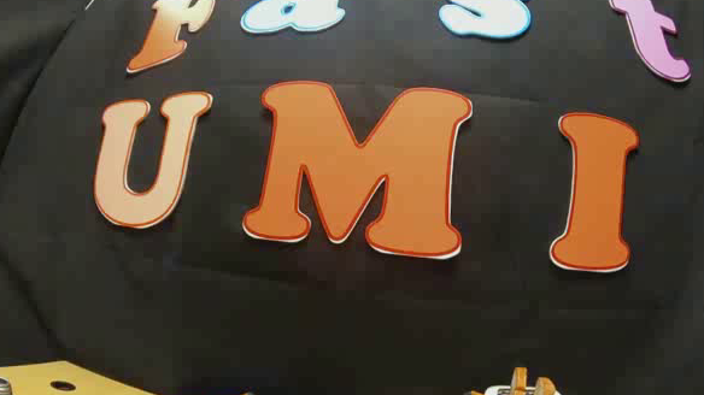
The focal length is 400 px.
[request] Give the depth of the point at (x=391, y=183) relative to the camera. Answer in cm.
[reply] 63.4
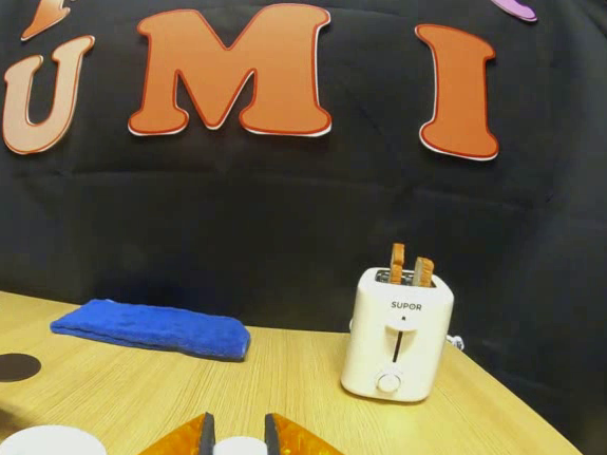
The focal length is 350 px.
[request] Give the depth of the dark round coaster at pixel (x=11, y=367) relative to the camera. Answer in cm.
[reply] 31.7
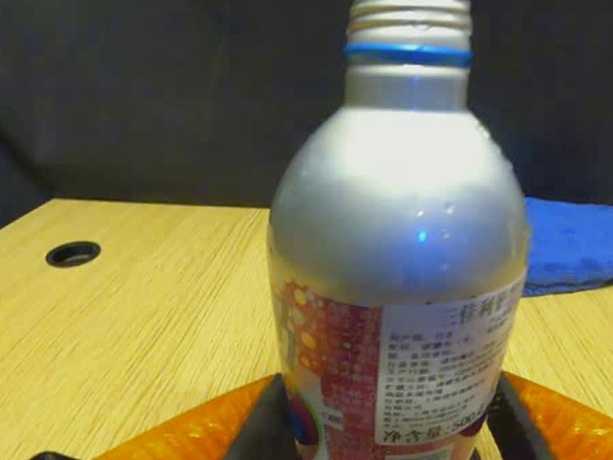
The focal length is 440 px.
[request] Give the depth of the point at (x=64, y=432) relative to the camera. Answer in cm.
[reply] 19.0
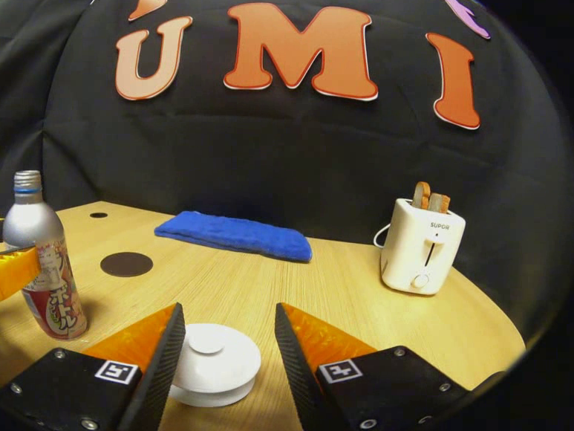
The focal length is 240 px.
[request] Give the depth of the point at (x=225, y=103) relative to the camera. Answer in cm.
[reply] 54.2
